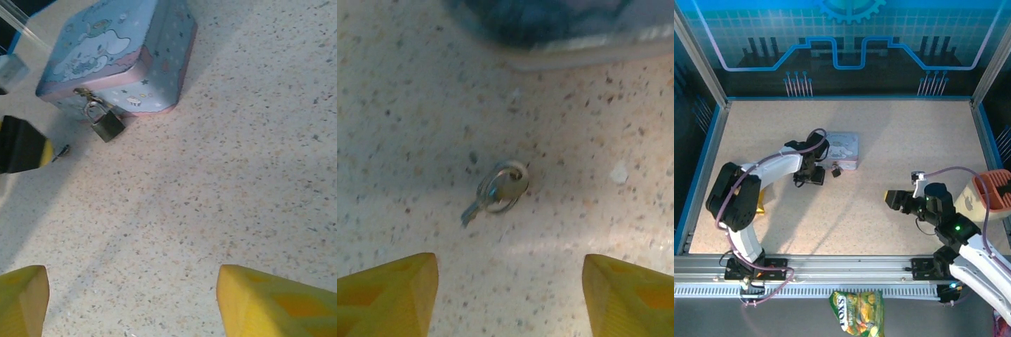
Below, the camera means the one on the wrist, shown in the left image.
Query: I'm the arm. In my wrist camera, how far is the blue tin @ 120,50 above or below where I'm pointing?
Result: up 6.0 centimetres
Query: How much farther forward along the tool axis is the padlock @ 106,122 than the fingertips?
Result: 25.4 centimetres
Query: Along the approach direction, how far must the gripper still advance to reach the blue tin @ 120,50?
Result: 23.1 centimetres
Query: So is the blue tin @ 120,50 left of the fingers, or right of them?
Result: left
Query: Relative to the gripper, how far over to the left or right is the padlock @ 106,122?
Result: left 2.9 centimetres
